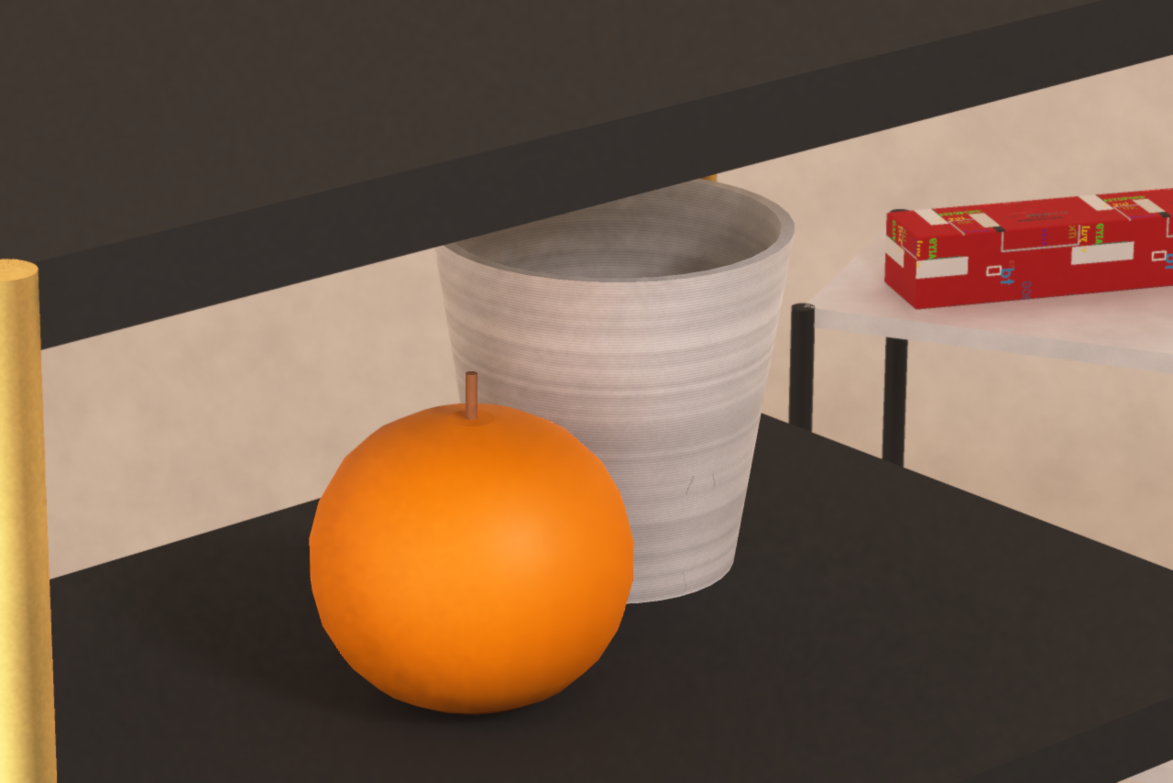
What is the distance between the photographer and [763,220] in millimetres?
1022

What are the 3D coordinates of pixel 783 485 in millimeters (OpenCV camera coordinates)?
(48, 23, 1078)

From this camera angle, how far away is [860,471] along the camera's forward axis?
108.8cm

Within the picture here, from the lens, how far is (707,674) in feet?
3.183

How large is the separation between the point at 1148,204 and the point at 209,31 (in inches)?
62.95

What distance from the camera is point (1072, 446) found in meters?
3.397

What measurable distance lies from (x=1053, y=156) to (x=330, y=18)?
2.496 meters

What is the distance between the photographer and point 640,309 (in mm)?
971

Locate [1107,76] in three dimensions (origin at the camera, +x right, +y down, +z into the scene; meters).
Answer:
(0.389, -0.235, 3.291)

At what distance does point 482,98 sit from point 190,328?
112.16 inches

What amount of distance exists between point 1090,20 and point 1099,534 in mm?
2554

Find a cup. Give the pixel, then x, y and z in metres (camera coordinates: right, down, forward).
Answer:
(637, 353), at (0.011, -0.008, 0.976)

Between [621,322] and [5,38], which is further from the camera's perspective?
[621,322]

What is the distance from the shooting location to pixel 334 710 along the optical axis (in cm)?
95.1

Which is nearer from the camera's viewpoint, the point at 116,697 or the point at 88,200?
the point at 88,200

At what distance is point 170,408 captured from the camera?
3678 mm

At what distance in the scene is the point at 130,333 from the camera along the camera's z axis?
366.8cm

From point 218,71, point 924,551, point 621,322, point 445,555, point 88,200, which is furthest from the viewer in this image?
point 924,551
